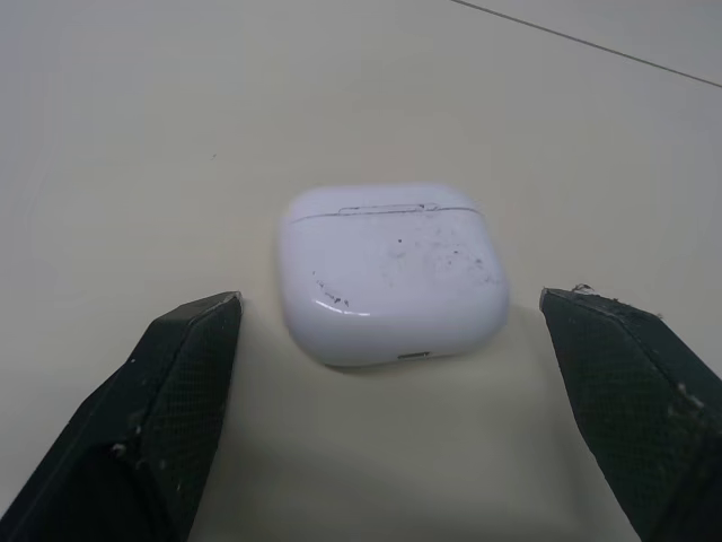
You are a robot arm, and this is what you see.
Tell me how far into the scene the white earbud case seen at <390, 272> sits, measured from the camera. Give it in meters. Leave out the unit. 0.09
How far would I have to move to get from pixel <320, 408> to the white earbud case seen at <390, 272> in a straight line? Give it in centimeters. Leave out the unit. 3
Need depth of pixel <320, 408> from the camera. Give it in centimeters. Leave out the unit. 9
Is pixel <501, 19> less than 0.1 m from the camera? No.
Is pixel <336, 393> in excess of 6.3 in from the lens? No.
